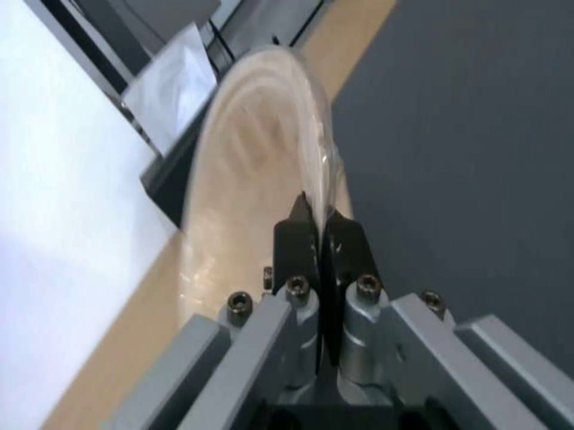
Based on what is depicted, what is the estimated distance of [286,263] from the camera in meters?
0.105

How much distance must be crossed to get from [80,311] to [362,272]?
1.817ft

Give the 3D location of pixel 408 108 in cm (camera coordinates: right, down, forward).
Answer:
(10.7, -7.2, 25.7)

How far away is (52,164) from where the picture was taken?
441 mm

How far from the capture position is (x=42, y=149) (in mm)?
433

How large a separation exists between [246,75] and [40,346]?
1.743 feet

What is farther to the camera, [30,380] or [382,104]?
[30,380]

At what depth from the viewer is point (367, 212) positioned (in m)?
0.226

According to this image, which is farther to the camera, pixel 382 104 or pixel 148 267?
pixel 148 267

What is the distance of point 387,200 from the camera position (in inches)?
8.59

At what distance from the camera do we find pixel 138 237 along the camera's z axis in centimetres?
51.4

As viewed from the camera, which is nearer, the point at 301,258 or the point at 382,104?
the point at 301,258

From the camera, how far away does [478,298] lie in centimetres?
14.4

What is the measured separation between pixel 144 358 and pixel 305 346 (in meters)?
0.327

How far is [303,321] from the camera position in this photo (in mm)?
91

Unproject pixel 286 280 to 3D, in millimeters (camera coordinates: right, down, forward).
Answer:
(-1, 16, 99)

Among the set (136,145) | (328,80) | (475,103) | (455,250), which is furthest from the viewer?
(136,145)

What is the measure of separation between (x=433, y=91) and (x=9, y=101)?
54.7 cm

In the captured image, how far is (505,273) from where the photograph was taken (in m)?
0.143

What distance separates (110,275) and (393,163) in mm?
490

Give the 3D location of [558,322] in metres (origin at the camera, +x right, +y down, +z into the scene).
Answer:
(0.114, 0.033, 0.121)

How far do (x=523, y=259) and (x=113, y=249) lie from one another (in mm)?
551

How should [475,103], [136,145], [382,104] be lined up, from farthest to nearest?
[136,145] > [382,104] > [475,103]
